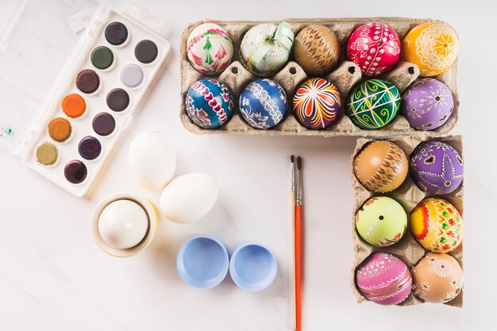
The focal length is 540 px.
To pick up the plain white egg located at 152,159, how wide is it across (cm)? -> Approximately 4.3 centimeters
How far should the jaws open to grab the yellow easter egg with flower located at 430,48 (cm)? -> Approximately 4.7 centimeters
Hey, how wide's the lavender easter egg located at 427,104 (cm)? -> Approximately 4.5 centimeters
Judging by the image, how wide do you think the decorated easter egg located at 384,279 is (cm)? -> Approximately 4.5 centimeters
